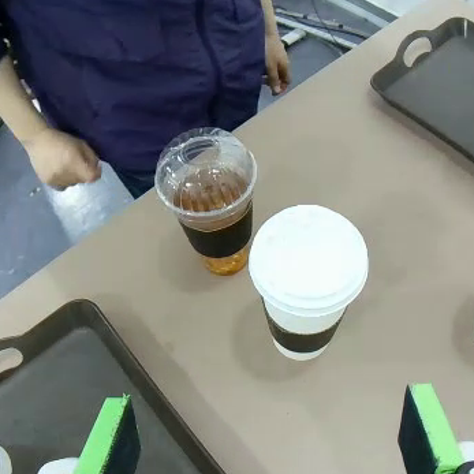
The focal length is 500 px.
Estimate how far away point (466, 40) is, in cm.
67.0
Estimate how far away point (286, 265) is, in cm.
35.2
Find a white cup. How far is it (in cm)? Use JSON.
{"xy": [308, 258], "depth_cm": 35.1}
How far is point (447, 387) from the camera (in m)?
0.429
